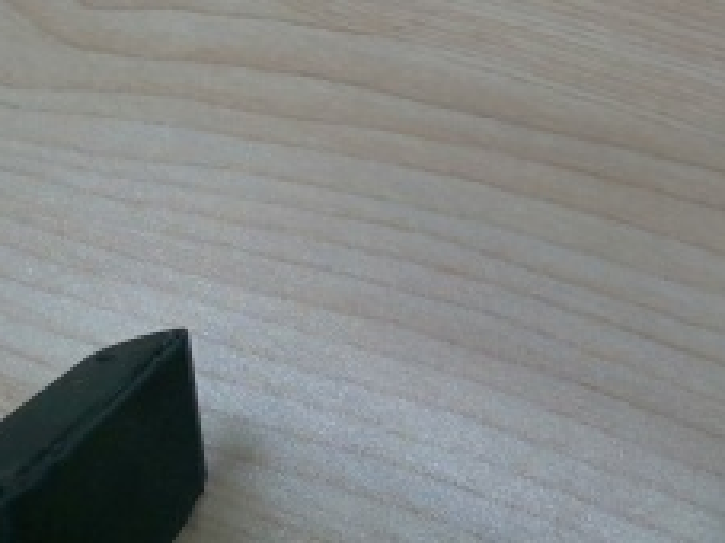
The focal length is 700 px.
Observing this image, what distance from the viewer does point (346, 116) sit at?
0.13 metres

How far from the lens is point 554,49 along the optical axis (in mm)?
135

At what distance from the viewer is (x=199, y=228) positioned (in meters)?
0.12

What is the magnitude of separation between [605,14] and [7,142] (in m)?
0.12

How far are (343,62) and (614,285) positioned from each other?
0.07 meters

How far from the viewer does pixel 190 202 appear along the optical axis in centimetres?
12.7

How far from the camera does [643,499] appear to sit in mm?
92

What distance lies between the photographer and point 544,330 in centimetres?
10.6

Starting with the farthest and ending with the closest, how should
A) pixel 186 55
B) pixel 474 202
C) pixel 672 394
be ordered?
pixel 186 55, pixel 474 202, pixel 672 394

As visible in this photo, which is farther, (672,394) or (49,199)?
(49,199)

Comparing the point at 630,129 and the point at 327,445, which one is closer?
the point at 327,445

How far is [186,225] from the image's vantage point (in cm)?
12.4

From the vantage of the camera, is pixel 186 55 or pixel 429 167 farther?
pixel 186 55

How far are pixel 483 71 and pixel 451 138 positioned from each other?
1.8cm

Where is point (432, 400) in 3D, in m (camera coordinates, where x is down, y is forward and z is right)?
(0.019, 0.103, 0.011)

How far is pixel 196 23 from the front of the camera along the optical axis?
0.489ft

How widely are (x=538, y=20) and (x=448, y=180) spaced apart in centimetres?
4.4

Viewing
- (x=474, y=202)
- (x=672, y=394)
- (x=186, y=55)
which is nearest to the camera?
(x=672, y=394)

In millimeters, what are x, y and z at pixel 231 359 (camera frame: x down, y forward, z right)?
(14, 111, -20)

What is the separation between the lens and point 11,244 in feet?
0.42

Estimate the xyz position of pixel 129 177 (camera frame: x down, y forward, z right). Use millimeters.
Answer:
(-16, 131, -40)

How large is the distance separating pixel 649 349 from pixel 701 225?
0.084 feet
